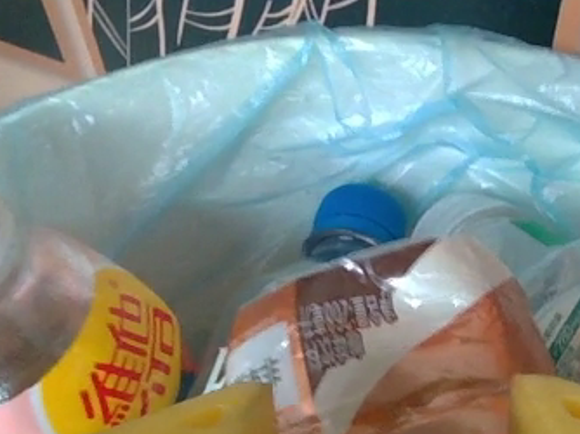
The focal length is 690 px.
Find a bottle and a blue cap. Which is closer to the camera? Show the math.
Bottle: at (13, 346), depth ~ 13.3 cm
Blue cap: at (355, 207), depth ~ 21.7 cm
Comparison: 13.3 < 21.7
Closer to the camera: bottle
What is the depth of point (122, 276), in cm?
16.1
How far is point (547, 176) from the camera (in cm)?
19.8
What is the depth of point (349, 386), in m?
0.103
